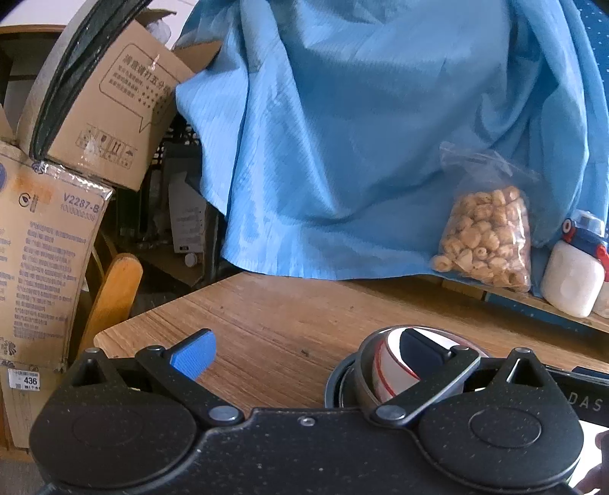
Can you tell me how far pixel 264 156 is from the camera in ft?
1.249

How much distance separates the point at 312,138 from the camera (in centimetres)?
41.0

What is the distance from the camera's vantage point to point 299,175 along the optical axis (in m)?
0.414

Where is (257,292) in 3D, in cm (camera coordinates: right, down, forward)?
(-6.6, 3.9, 36.9)

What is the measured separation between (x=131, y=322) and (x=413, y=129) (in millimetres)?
442

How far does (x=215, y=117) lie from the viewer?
0.290 metres

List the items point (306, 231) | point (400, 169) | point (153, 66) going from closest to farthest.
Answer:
point (153, 66) < point (400, 169) < point (306, 231)

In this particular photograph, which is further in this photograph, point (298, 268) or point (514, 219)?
point (298, 268)

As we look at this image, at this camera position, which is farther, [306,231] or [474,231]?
[306,231]

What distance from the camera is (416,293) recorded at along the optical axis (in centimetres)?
46.2

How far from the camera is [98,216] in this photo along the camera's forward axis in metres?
0.274

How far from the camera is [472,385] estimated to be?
0.273 ft

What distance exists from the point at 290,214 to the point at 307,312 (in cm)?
17.5

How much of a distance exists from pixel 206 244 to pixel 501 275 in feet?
1.381

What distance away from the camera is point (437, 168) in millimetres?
419

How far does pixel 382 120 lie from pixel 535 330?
1.461ft

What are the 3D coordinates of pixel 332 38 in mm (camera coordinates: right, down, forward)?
(38, -335, 327)

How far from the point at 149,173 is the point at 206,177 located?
0.378 metres

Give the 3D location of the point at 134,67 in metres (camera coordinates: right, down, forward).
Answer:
(-0.209, -0.236, 0.236)

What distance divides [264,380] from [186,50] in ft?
1.657

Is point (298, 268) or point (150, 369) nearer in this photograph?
point (150, 369)

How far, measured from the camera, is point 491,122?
35.1 centimetres

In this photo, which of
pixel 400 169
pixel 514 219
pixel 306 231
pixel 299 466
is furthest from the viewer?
pixel 306 231
